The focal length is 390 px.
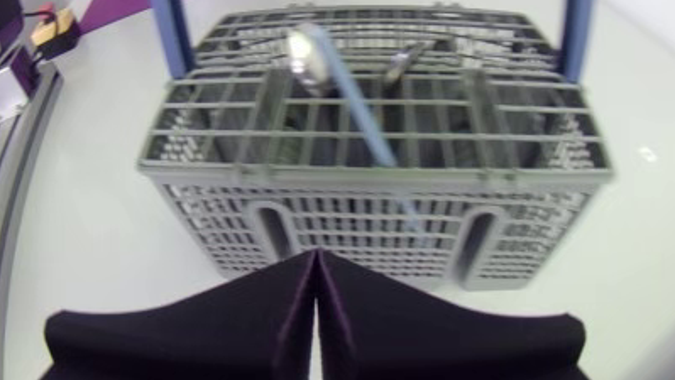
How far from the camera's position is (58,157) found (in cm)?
34.6

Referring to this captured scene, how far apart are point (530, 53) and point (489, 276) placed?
13.5 cm

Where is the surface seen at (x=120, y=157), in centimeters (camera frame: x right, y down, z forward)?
(-21.3, -2.8, 33.6)

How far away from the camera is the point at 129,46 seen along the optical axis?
484 millimetres

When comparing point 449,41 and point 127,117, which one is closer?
point 449,41

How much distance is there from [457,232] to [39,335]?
31.1 centimetres

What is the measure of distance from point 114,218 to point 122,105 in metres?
0.17

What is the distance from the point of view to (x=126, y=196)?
30.4cm

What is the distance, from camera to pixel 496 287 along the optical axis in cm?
23.2

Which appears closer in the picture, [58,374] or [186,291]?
[58,374]

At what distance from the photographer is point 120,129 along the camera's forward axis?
0.36 m

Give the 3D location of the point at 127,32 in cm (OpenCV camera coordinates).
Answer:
(-33.7, -24.8, 51.4)

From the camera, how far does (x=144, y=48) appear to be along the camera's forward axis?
0.47 metres

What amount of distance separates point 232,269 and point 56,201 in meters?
0.22

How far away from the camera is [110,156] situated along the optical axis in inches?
13.34

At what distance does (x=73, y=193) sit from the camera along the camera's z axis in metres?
0.31

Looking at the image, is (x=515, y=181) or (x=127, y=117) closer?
(x=515, y=181)
